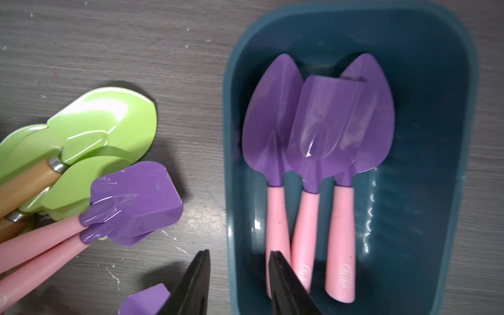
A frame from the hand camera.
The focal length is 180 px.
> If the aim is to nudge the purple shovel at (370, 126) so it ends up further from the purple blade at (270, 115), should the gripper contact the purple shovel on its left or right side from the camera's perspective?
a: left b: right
a
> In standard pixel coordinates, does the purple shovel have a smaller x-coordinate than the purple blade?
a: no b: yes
a
